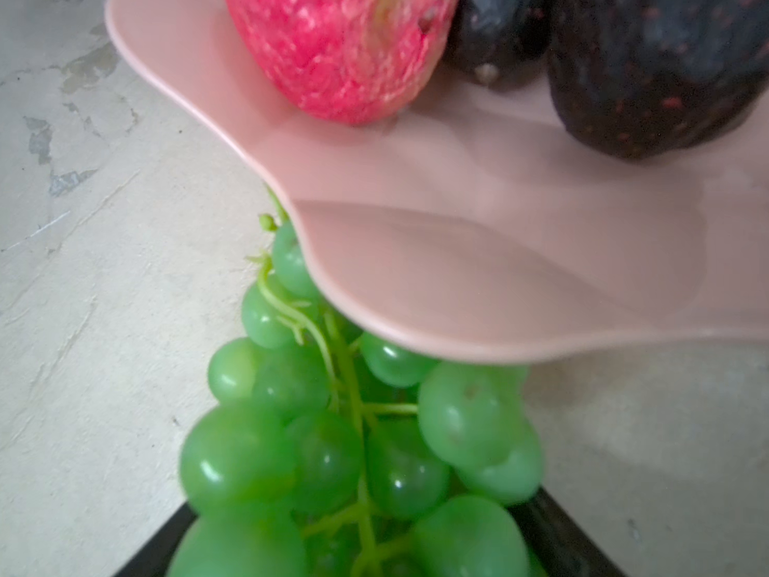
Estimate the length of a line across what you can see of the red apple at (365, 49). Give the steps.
Actual size ≈ 4.6 cm
Edges: (249, 49), (442, 49)
Apparent size = 442 - 249 = 193 px
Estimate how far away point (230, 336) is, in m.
0.13
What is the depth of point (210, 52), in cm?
9.1
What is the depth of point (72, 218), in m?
0.17
